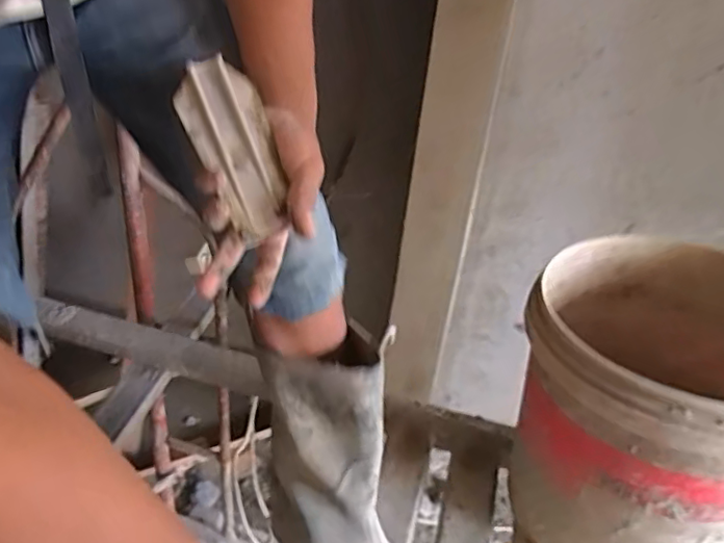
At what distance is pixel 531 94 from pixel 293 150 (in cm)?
112.8

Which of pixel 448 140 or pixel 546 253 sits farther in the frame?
pixel 546 253

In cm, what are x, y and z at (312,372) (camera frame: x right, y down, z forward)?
(-5.6, 10.6, 63.9)

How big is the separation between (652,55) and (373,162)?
2.008 feet

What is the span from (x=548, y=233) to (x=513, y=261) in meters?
0.134

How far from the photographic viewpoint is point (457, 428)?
42.01 inches

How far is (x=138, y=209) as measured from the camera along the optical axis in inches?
44.15

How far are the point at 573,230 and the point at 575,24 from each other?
0.467m

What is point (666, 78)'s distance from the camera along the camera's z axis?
1376mm

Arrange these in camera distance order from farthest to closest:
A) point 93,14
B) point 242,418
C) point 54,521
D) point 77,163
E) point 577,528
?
point 77,163 > point 242,418 > point 577,528 > point 93,14 > point 54,521

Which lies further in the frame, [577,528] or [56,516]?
[577,528]

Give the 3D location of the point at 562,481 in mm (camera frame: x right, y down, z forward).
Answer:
(230, 248, 784)

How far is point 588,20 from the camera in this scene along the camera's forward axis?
1.359 meters

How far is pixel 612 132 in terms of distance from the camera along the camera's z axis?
143.9 cm

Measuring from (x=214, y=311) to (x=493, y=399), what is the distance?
1039 mm

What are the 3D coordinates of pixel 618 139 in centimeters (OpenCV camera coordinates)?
(55.4, -29.7, 143.8)

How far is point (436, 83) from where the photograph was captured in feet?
3.999

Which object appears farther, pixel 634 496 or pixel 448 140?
pixel 448 140

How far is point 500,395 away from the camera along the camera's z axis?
1.947m

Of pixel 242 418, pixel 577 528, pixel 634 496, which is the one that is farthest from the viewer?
pixel 242 418

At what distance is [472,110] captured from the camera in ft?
4.002

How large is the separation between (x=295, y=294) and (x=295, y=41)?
0.247 m

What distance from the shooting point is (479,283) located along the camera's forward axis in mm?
1773
